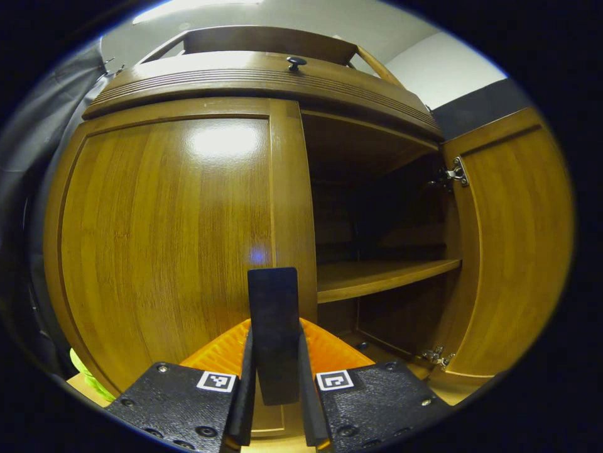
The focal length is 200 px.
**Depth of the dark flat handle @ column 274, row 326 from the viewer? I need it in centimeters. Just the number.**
10.2

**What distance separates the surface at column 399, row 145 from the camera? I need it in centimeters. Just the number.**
26.1

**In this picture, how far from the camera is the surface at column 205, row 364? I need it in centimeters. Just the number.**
6.7

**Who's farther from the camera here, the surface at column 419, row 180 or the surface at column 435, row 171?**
surface at column 419, row 180

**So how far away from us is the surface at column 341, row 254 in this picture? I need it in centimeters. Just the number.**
53.2

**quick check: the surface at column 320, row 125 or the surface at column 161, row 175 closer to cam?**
surface at column 161, row 175

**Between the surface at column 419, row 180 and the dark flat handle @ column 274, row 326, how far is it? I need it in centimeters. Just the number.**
36.4

